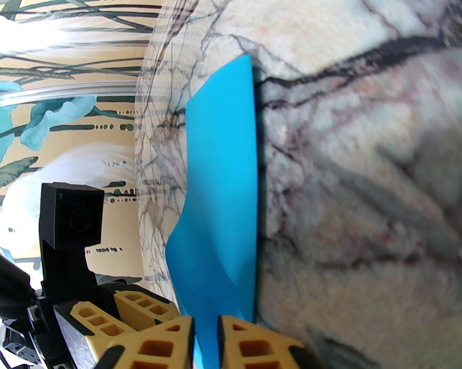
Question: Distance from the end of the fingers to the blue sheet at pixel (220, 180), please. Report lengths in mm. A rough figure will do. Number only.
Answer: 58

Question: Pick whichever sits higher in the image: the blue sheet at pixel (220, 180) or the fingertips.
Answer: the blue sheet at pixel (220, 180)

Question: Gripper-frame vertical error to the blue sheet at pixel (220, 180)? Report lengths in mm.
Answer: up by 34

